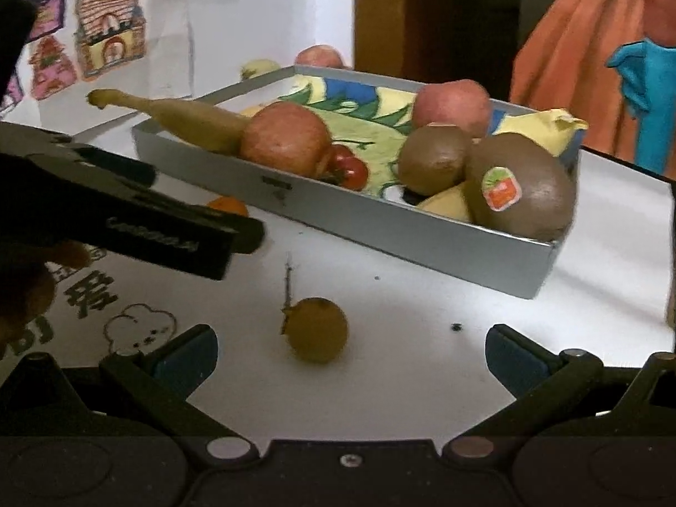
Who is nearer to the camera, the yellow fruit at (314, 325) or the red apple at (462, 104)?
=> yellow fruit
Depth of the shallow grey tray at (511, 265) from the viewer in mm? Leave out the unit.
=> 200
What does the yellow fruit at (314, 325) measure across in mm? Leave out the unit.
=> 27
